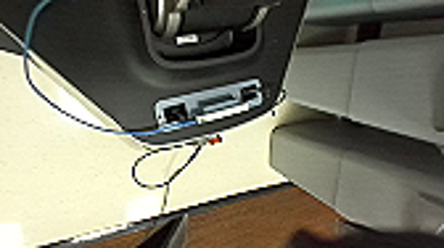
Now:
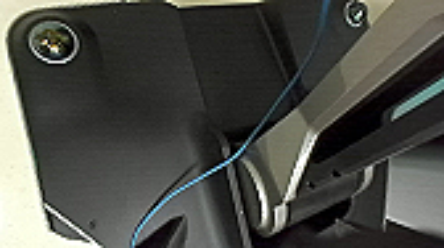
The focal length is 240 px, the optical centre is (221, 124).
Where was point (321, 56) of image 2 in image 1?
out of view
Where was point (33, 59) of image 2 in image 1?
out of view
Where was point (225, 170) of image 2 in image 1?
out of view
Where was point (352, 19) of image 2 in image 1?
out of view
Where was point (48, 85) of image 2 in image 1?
out of view
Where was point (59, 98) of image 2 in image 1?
out of view
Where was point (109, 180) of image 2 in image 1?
out of view
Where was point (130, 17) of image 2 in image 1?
out of view
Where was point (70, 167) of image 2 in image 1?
out of view
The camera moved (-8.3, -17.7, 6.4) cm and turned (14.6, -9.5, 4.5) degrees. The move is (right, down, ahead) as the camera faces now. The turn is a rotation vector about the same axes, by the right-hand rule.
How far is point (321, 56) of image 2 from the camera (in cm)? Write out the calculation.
In image 1: out of view, so can't triangulate
Estimated depth: about 46.4 cm
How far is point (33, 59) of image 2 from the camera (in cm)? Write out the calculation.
In image 1: out of view, so can't triangulate
Estimated depth: about 29.6 cm
